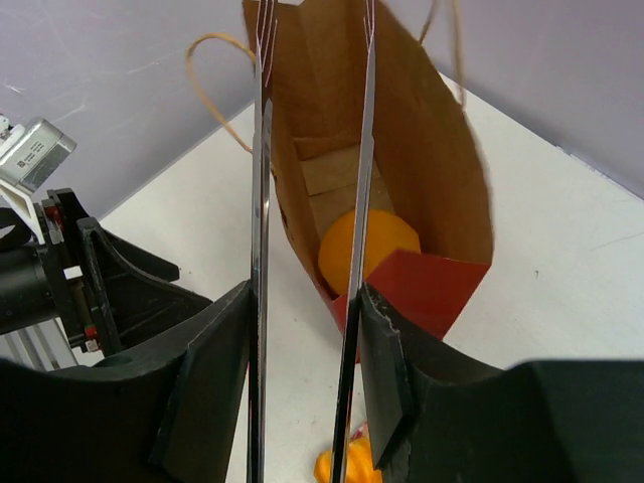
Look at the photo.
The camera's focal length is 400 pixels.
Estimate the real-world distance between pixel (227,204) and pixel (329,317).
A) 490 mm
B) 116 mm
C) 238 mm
C
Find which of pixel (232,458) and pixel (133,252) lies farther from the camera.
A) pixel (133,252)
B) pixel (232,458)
B
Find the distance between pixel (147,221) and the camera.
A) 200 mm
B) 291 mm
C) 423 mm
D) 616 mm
D
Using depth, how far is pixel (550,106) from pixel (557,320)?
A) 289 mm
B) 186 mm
A
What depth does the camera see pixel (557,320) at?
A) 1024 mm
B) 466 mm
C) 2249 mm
B
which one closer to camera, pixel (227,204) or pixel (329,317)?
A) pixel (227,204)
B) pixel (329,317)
B
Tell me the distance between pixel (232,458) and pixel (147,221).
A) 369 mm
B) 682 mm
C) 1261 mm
A
